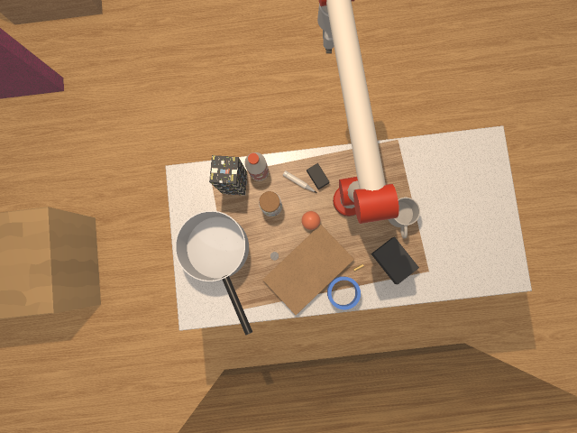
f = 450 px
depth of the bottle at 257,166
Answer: Approx. 125 cm
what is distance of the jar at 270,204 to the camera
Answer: Approx. 128 cm
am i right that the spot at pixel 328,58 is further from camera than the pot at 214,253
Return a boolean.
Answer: True
